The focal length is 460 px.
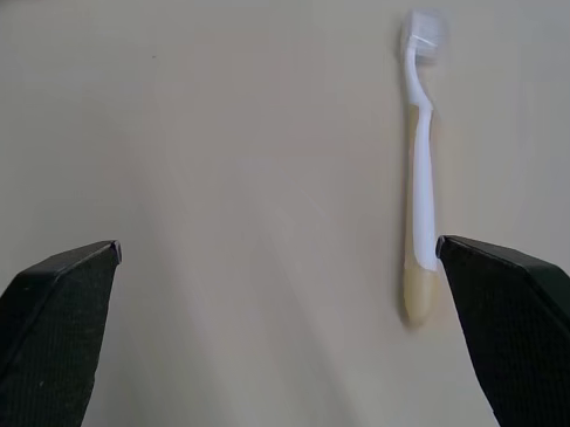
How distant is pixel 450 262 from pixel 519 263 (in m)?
0.02

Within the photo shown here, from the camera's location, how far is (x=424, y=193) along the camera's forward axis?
211 millimetres

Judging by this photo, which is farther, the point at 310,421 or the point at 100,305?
the point at 310,421

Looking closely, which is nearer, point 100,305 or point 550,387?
point 550,387

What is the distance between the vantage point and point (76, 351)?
0.250 feet

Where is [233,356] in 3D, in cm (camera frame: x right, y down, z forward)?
(-2.0, 5.6, 18.1)

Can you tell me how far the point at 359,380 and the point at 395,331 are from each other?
0.080 feet

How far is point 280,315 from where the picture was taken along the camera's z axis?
19.1 centimetres

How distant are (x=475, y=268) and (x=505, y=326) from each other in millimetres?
14

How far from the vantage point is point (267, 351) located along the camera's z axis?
18.3cm

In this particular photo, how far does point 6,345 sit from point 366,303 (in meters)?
0.15

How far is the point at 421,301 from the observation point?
0.19 metres

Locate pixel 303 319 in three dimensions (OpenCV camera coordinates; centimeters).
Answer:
(0.7, 4.4, 19.0)

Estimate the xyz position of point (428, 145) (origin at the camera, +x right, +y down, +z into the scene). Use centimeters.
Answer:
(7.0, -3.3, 22.8)

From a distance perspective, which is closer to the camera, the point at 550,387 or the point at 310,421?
the point at 550,387

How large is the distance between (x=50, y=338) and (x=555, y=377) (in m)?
0.07

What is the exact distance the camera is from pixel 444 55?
0.850ft

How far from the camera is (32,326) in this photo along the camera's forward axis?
2.45 inches

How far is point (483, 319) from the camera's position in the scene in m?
0.09

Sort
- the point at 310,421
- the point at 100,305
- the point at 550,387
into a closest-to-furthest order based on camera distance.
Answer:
the point at 550,387, the point at 100,305, the point at 310,421

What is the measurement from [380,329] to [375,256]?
1.27 inches

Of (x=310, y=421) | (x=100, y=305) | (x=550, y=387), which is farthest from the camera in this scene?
(x=310, y=421)

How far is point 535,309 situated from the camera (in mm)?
71
